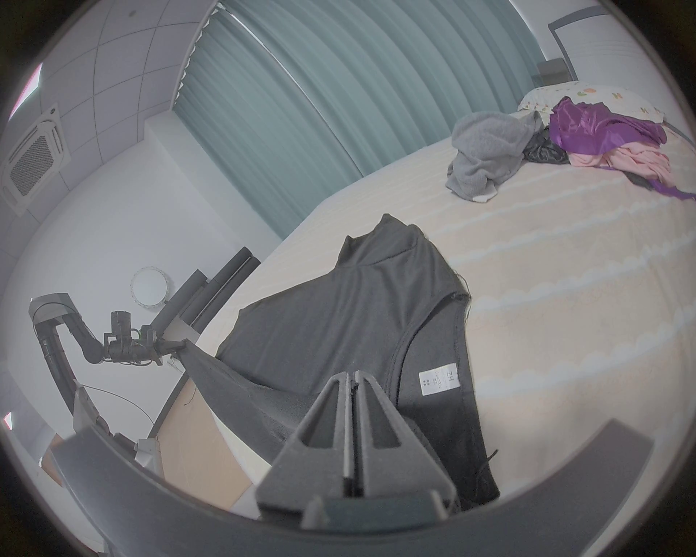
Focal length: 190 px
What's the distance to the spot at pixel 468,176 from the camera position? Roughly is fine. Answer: Estimated at 26 centimetres.
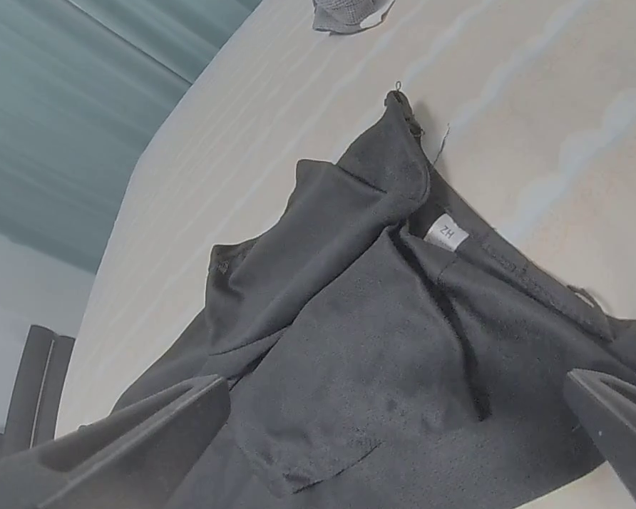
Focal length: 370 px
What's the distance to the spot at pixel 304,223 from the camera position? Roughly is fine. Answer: Estimated at 24 centimetres.
